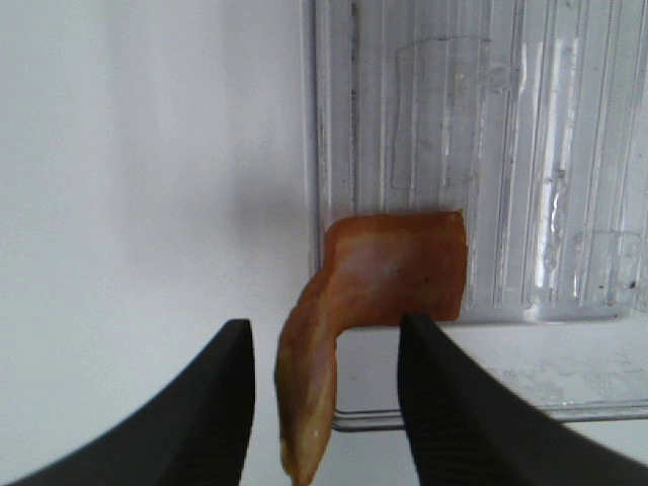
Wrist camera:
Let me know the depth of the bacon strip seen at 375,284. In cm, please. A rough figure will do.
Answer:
The bacon strip seen at 375,284 sits about 18 cm away.
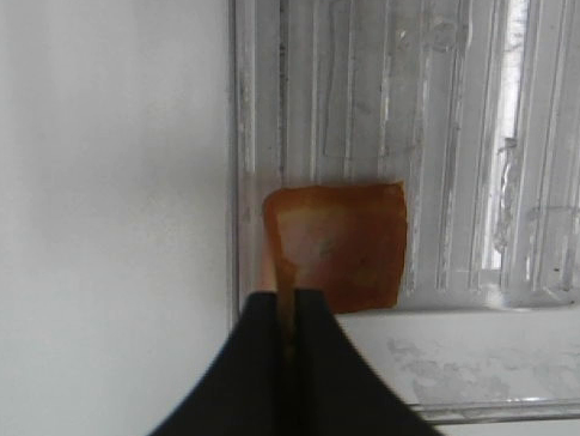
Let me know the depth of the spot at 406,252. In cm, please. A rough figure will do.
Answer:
The spot at 406,252 sits about 20 cm away.
